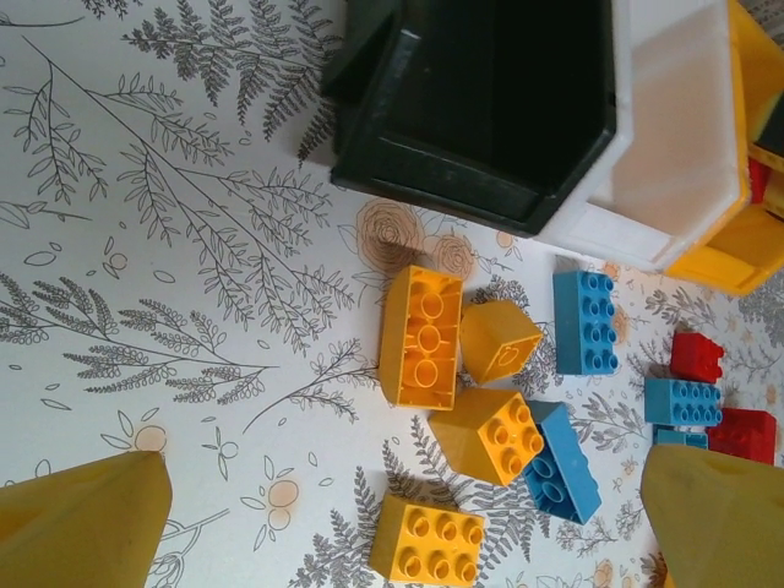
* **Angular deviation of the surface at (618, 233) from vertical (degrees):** 51
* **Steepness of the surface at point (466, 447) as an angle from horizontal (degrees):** 90
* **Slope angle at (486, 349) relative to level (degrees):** 90
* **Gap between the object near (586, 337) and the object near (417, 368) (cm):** 9.3
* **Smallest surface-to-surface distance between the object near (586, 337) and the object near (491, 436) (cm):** 6.9
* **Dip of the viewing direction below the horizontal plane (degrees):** 58
